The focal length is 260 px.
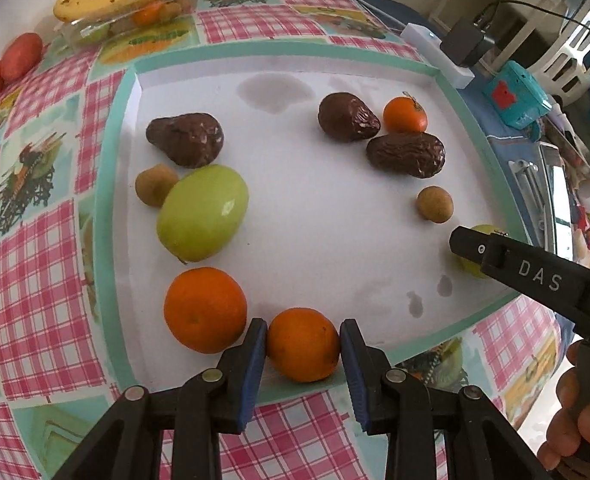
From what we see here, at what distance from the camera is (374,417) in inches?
2.30

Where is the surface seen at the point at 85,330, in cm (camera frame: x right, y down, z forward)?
(-12.4, 5.1, 11.2)

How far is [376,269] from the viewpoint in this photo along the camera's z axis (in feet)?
0.498

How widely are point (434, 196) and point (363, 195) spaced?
0.156 ft

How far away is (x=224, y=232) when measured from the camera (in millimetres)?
115

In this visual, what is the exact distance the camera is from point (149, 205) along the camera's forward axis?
0.432 feet

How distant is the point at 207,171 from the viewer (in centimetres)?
11.7

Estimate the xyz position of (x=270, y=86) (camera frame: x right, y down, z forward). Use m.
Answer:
(-0.020, -0.120, 0.182)

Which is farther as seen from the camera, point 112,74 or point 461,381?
point 112,74

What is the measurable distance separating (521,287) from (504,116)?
345mm

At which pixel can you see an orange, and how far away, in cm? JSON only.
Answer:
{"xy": [302, 344], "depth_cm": 10.1}

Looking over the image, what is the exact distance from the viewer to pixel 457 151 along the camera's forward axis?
0.204m

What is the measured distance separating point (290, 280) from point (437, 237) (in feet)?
0.360

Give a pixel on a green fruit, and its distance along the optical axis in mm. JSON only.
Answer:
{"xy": [203, 212], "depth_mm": 108}

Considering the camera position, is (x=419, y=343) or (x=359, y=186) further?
(x=359, y=186)

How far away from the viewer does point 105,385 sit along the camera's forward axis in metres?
0.105

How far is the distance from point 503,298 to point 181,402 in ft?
0.681

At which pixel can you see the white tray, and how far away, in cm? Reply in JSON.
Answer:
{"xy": [317, 229], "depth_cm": 15.2}

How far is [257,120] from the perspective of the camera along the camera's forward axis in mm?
169

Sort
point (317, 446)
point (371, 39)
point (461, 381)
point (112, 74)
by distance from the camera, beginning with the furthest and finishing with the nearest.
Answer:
point (371, 39), point (112, 74), point (461, 381), point (317, 446)

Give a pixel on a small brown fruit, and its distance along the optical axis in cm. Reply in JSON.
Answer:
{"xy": [155, 184], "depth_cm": 12.5}

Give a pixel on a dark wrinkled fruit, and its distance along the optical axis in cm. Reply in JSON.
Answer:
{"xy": [186, 139], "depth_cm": 12.5}
